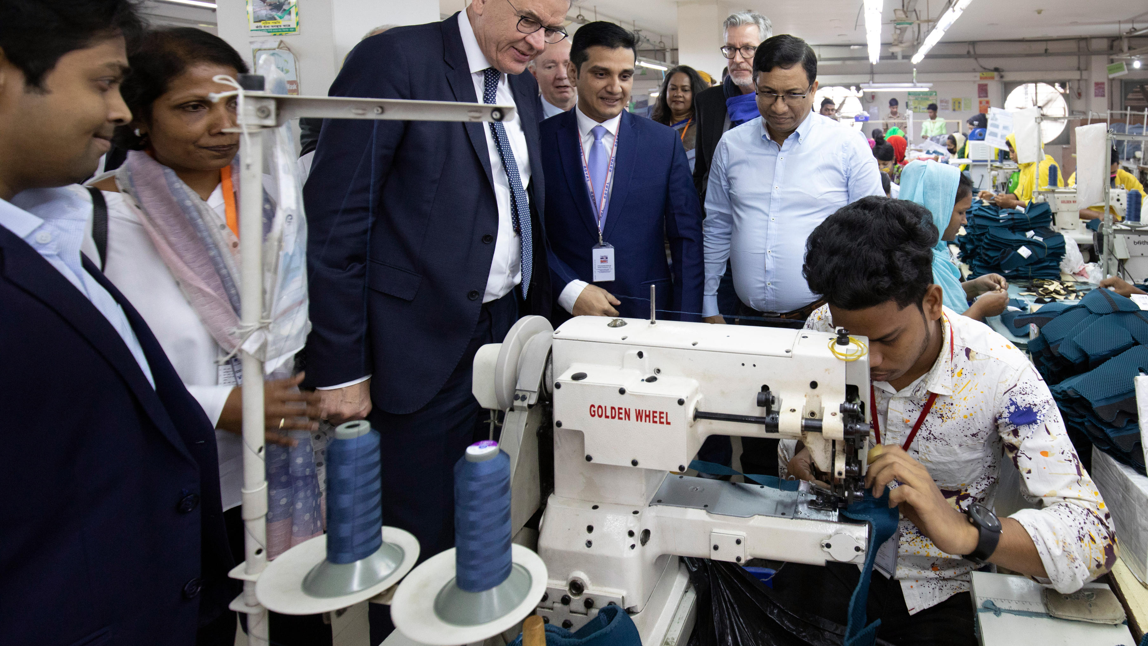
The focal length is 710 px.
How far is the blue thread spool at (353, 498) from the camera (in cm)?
76.0
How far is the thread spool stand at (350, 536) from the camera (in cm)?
76.3
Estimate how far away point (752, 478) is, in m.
1.39
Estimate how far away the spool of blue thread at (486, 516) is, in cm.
74.4
